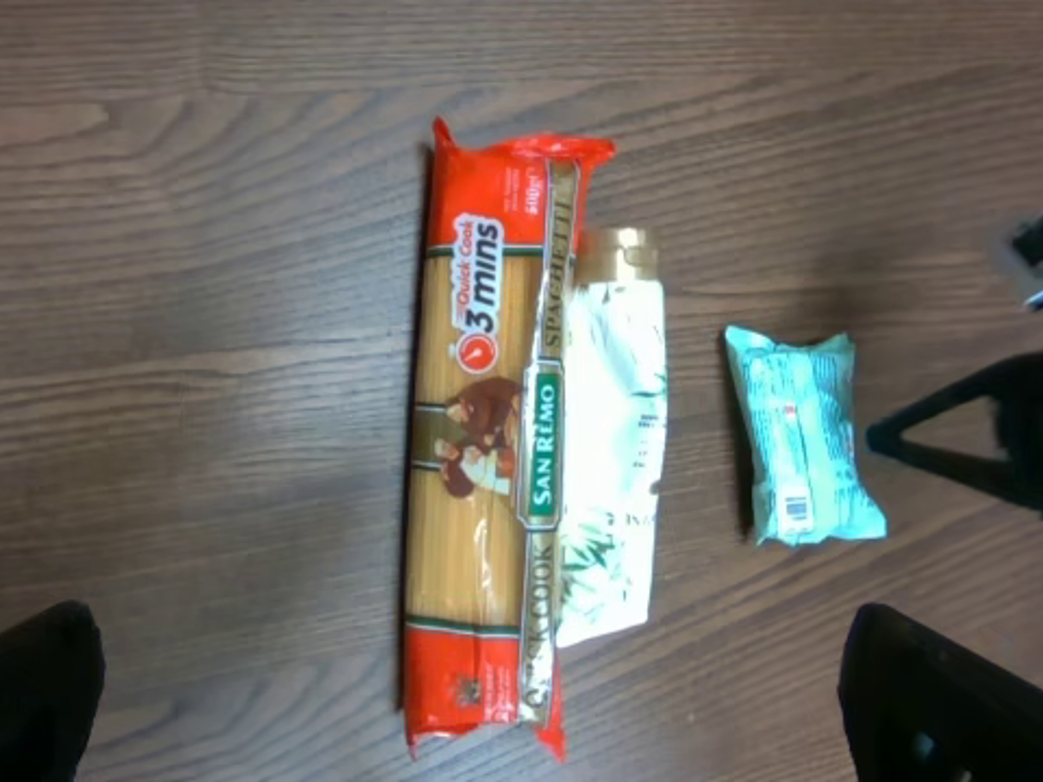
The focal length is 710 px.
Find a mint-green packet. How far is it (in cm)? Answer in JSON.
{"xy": [811, 500], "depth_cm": 38.8}
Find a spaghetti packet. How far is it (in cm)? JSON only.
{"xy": [483, 587], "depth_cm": 33.6}
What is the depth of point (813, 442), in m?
0.39
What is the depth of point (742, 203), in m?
0.41
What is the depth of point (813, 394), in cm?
39.3
